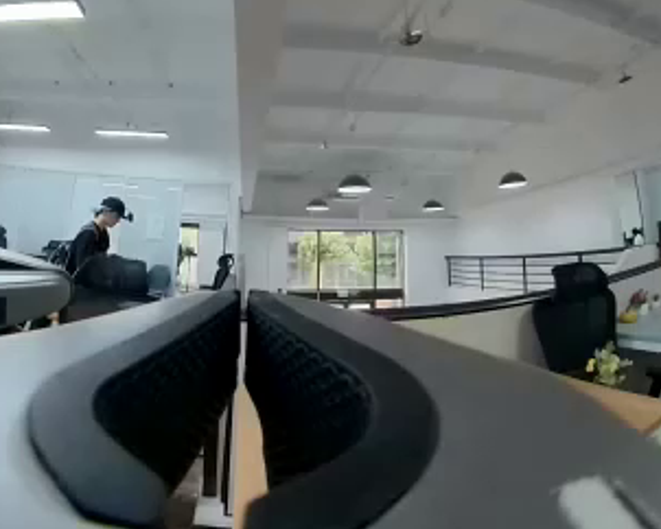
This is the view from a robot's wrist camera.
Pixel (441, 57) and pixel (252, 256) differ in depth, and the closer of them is pixel (441, 57).
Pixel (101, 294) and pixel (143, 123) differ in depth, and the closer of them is pixel (101, 294).
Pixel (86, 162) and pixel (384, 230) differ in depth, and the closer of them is pixel (86, 162).
